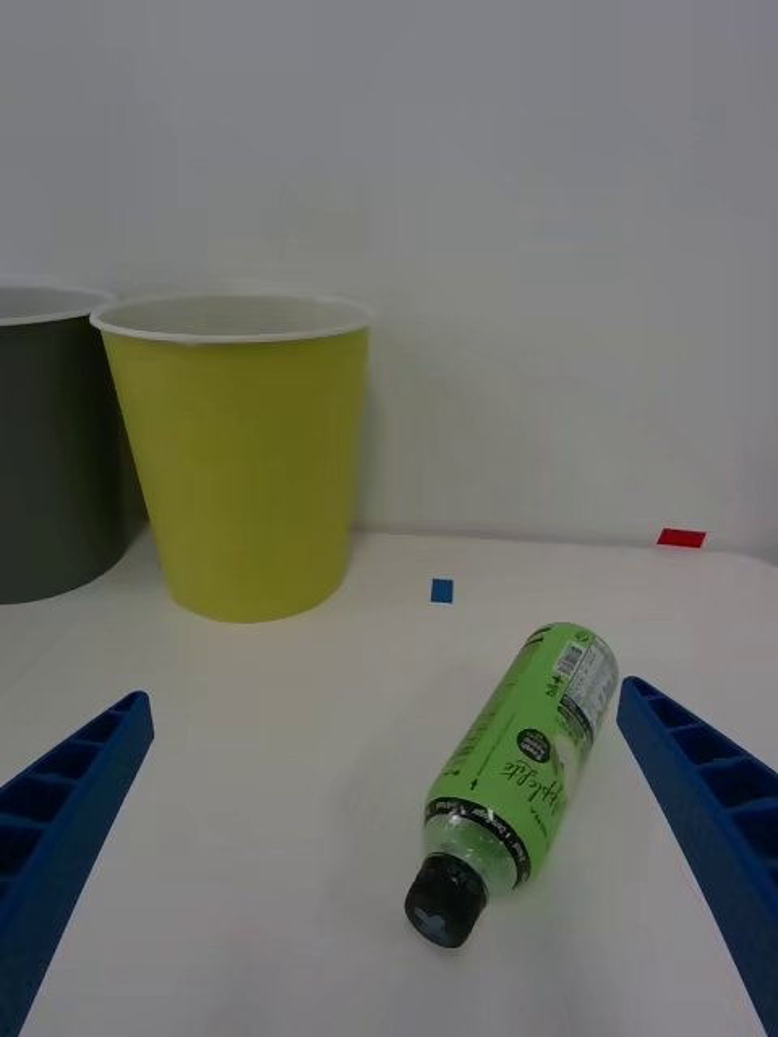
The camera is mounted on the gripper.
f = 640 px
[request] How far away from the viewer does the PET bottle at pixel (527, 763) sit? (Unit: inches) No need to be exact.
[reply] Roughly 12in.
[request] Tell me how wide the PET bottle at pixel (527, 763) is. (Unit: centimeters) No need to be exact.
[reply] It measures about 6cm.
